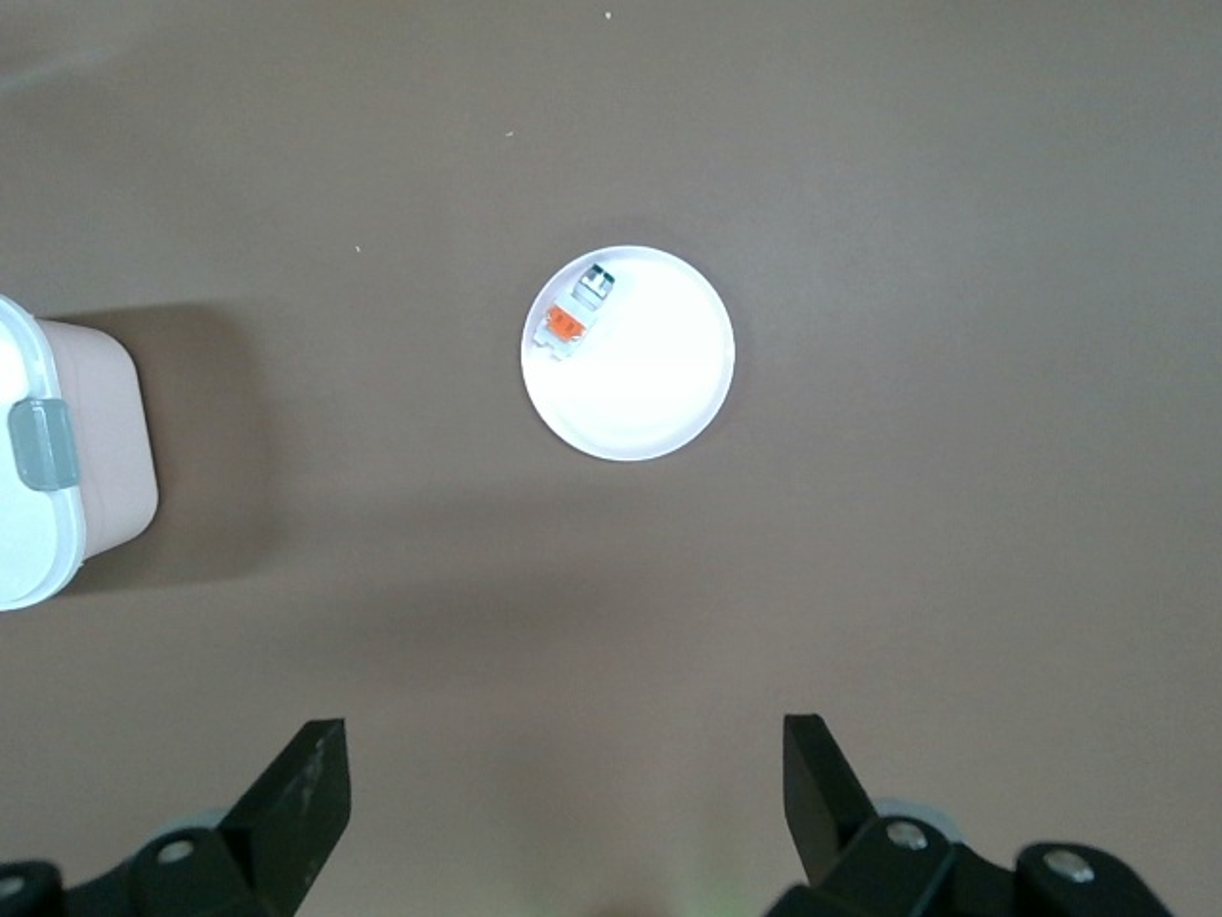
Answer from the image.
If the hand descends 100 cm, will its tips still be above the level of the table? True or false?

False

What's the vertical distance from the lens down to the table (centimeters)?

66.4 cm

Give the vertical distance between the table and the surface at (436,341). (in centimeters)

0.0 cm

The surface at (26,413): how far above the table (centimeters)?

15.7 cm

